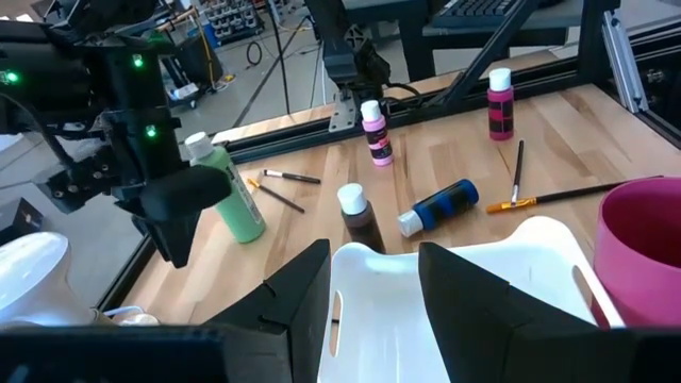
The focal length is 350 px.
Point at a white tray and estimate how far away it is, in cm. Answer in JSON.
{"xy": [386, 351], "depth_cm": 31.1}
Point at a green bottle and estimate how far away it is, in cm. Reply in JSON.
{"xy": [237, 209], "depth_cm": 46.2}
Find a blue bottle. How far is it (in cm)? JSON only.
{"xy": [458, 197], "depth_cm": 40.1}
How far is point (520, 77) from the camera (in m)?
0.601
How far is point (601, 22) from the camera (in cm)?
49.3
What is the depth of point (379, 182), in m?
0.513
